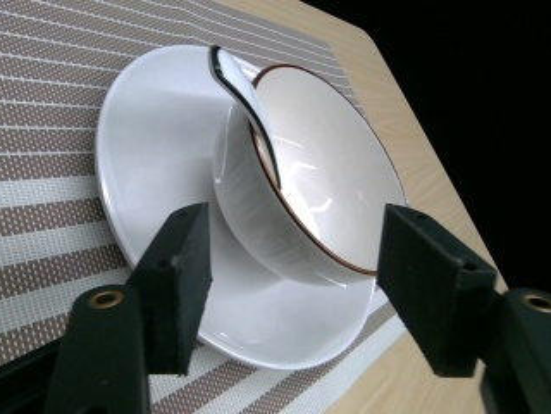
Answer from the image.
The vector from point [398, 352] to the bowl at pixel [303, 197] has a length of 0.144m.
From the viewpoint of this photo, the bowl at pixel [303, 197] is 0.223m away.
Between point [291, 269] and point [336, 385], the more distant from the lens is point [336, 385].
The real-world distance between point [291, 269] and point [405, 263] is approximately 0.079m.
